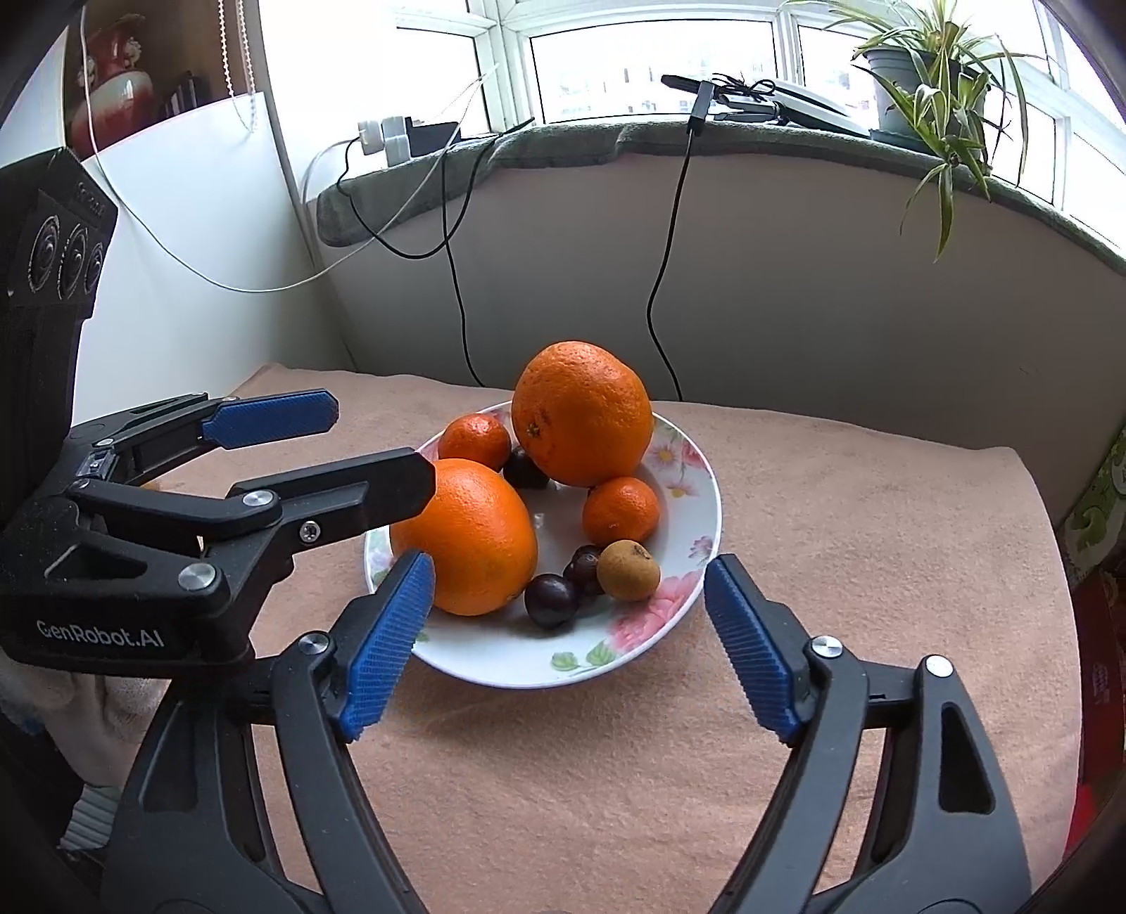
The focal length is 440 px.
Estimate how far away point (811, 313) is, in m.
0.342
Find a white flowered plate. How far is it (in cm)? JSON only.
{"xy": [535, 676], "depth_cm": 14.8}
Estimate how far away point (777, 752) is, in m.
0.127
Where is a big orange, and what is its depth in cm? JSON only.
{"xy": [583, 415], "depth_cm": 19.4}
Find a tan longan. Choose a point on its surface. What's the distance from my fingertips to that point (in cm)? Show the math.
Where the fingertips would meet: at (569, 563), depth ≈ 12.9 cm
Tan longan: at (628, 570), depth ≈ 17.0 cm
Forward = object depth − fingertip depth = 17.0 − 12.9 = 4.1 cm
Right of the fingertips ≈ 2.4 cm
Down from the fingertips ≈ 1.5 cm
Total distance = √(forward² + right² + down²) = √(4.1² + 2.4² + 1.5²) = 5.0 cm
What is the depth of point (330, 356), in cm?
60.2
